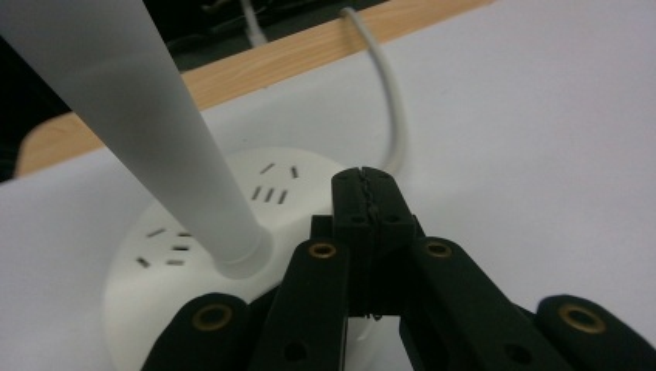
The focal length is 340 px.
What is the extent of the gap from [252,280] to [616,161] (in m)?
0.189

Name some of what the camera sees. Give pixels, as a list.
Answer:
- white cord (390,99)

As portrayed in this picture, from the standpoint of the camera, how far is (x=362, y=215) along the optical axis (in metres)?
0.081

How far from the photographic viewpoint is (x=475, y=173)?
0.585ft

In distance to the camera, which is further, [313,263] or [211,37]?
[211,37]

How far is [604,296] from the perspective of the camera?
134mm

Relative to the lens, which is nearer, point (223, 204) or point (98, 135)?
point (98, 135)

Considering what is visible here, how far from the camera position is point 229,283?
0.125 m

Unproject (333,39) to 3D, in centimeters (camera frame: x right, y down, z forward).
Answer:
(0.5, -13.3, 30.5)

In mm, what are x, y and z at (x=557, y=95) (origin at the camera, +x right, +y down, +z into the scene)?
(141, -56, 205)

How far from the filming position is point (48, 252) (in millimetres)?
184

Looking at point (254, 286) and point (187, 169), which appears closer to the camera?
point (187, 169)

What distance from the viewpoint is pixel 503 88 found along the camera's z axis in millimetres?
214

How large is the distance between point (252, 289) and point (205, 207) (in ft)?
0.135

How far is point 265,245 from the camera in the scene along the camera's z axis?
0.421 ft

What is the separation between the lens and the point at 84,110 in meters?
0.068

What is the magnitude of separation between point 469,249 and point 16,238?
24.8 cm

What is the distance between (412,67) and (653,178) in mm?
150
